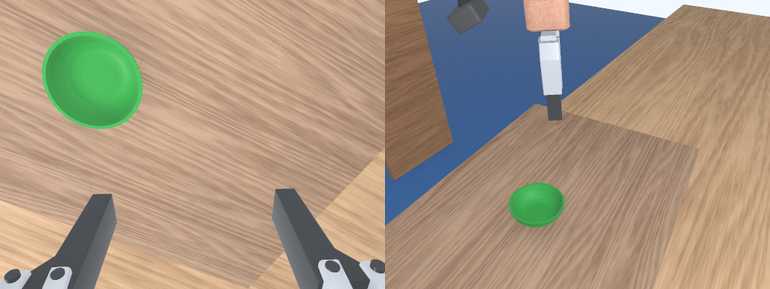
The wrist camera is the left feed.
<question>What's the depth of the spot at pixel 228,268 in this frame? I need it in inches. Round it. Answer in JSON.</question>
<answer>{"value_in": 15}</answer>
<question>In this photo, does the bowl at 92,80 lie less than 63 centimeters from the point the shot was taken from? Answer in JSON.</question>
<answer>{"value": true}</answer>
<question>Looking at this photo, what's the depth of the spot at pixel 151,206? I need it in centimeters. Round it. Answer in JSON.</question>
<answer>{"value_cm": 33}</answer>
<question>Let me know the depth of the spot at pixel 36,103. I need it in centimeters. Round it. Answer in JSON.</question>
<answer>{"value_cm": 27}</answer>
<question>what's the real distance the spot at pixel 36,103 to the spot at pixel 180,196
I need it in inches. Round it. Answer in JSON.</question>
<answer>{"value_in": 7}</answer>
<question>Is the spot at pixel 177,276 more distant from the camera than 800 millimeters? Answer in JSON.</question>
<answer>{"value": false}</answer>
